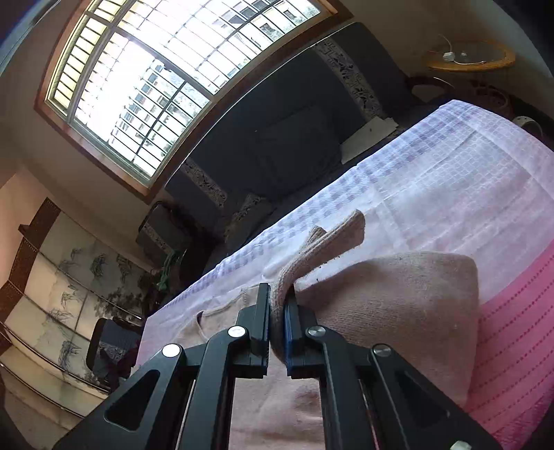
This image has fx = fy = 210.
Query: Work out how far the surface at (215, 159) is from the camera's viewpoint. Report lengths in m. Round it. Leave out the unit.
Result: 1.15
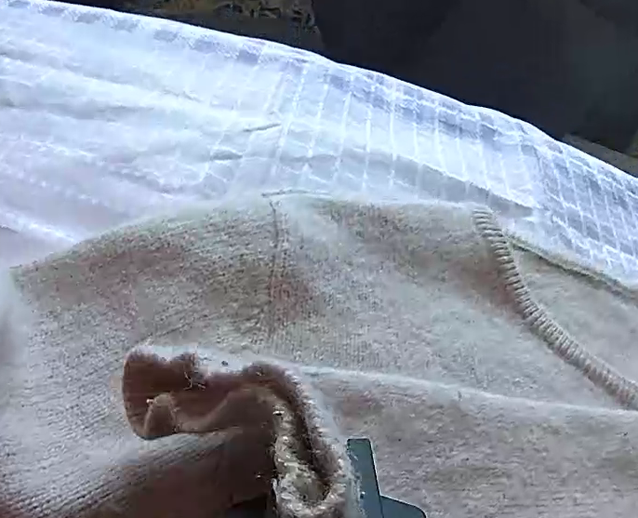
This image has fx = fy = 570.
Query: Work out how far the surface at (604, 13) is from the camera's viewpoint. Report lengths in m. Round it. Leave out the unit.
Result: 0.97
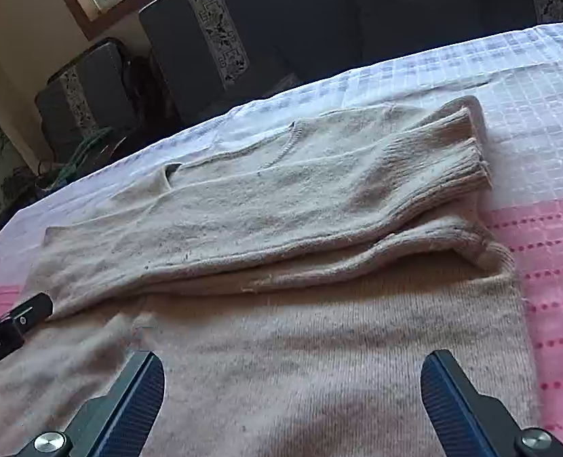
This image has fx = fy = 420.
Query: Work out how far the surface at (501, 136) is from the camera's viewpoint. Report lengths in m. Round it. Leave out the unit.
Result: 0.28
